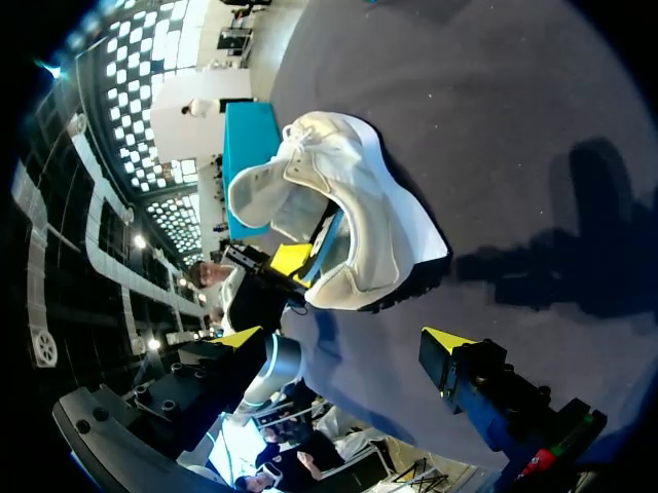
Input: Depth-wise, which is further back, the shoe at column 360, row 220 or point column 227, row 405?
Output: The shoe at column 360, row 220.
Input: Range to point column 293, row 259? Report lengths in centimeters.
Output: 19.6 centimeters.
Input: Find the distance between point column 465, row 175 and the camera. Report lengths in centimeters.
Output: 15.0 centimeters.
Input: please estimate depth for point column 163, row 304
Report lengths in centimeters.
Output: Estimated at 490.0 centimeters.
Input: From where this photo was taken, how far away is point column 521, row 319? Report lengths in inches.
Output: Roughly 4.9 inches.
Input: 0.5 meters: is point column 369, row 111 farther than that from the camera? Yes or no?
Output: no
